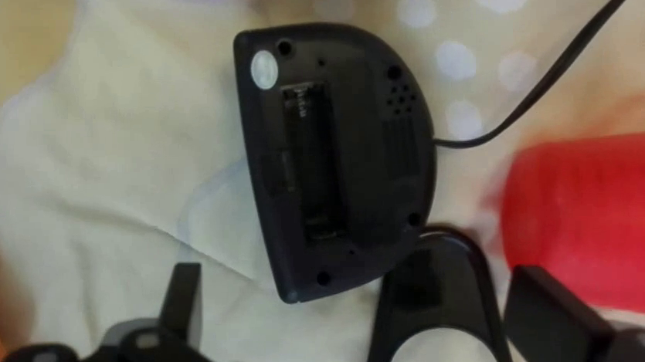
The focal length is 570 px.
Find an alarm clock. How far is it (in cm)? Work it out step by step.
Location: (373, 130)
Opposite edges: (321, 23), (361, 284)
Apparent span = √((361 - 321)² + (284 - 23)²) = 264 px
Actual span ≈ 9.6 cm
Distance = focal length × actual span / apparent span = 570 × 9.6 / 264 = 20.7 cm
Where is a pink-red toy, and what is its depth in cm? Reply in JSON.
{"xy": [619, 224], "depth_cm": 18.3}
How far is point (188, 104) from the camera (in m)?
0.237
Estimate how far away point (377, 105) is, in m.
0.204
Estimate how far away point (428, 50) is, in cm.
22.4
